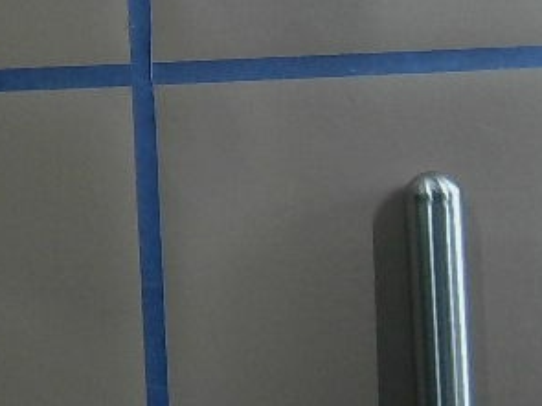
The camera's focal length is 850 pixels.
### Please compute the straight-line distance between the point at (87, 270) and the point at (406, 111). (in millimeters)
Straight line: 158 mm.

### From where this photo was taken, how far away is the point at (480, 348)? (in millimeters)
400 mm from the camera.

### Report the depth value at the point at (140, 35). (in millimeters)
Estimated at 366 mm.

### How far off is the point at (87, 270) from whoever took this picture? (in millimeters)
It's roughly 372 mm from the lens.

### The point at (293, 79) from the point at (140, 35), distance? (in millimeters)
Best guess: 70 mm.

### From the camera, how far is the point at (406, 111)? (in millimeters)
385 mm or so.

